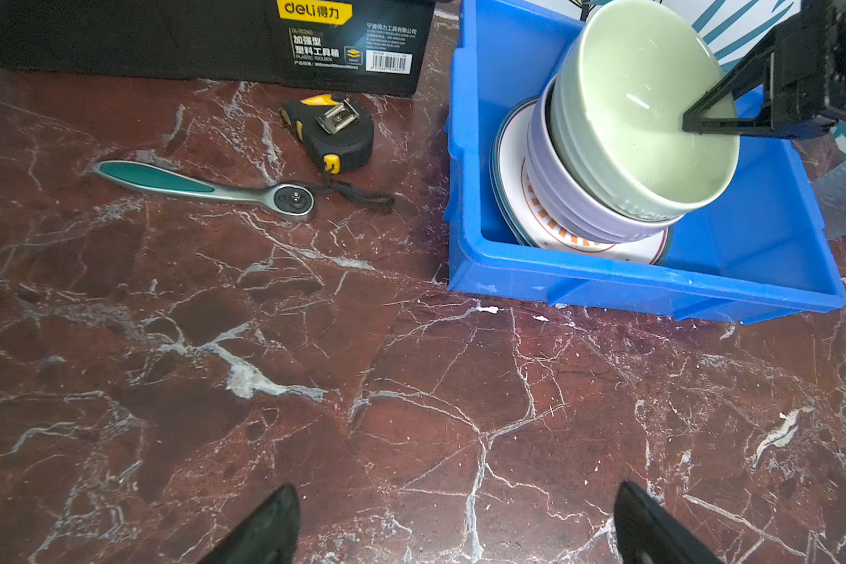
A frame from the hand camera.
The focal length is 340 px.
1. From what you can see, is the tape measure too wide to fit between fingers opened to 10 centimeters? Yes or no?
no
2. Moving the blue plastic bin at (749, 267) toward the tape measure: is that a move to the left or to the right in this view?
left
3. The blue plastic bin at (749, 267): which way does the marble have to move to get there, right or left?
right
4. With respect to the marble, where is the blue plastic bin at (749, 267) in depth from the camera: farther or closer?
farther
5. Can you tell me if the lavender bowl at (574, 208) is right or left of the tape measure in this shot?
right
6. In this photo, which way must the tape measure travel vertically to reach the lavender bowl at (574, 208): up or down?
down
